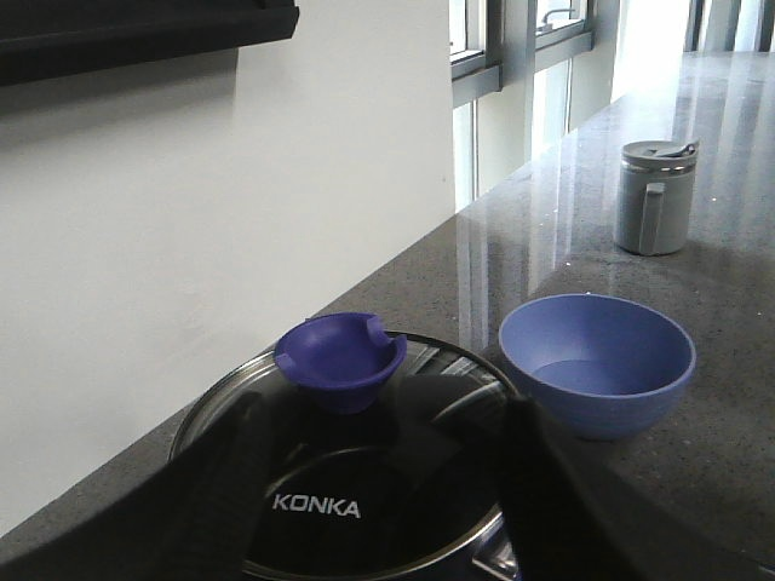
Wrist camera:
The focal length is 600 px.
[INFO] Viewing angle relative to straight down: 61°
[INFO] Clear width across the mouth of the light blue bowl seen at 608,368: 5 inches
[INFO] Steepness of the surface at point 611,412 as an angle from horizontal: 73°
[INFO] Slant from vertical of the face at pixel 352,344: 56°
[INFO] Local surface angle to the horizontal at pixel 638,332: 71°
